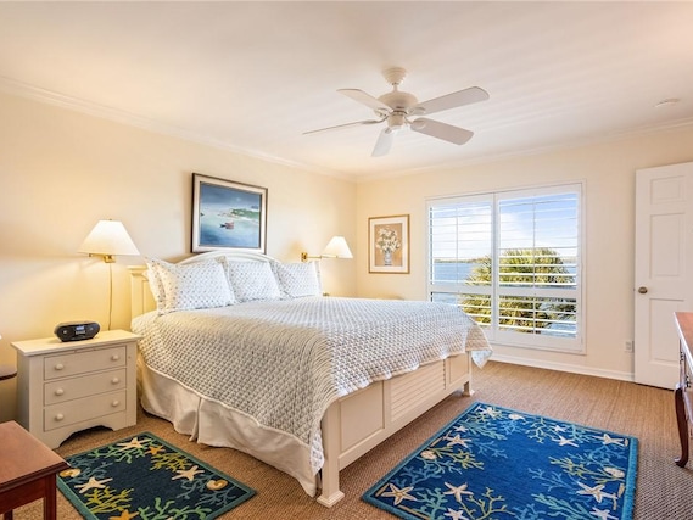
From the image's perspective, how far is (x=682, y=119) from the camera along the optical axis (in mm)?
3429

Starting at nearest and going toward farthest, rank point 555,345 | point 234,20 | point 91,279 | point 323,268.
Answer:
point 234,20, point 91,279, point 555,345, point 323,268

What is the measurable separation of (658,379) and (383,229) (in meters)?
3.48

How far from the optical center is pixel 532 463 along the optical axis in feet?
7.48

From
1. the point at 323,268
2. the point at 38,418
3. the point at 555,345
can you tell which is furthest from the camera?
the point at 323,268

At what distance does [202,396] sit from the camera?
2465mm

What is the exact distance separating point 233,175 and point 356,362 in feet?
9.47

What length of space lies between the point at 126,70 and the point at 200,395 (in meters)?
2.19

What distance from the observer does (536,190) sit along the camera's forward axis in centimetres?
431

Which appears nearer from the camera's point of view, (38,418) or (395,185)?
(38,418)

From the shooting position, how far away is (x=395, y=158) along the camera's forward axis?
475 centimetres

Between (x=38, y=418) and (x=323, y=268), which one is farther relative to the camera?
(x=323, y=268)

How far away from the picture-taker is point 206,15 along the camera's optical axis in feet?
6.42

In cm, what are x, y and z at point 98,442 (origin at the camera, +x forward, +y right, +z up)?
(253, -165, -121)

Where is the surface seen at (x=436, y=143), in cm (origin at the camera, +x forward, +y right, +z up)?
(406, 96, 124)

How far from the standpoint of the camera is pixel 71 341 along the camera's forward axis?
2.61 metres

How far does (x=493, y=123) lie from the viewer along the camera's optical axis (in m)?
3.50

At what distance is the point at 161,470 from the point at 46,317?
160 cm

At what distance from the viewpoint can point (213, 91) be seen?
286 cm

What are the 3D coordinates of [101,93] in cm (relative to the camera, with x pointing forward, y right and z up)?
(286, -183, 125)

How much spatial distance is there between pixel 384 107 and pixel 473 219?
106 inches

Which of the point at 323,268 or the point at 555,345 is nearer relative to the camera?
the point at 555,345

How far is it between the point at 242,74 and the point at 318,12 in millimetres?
869
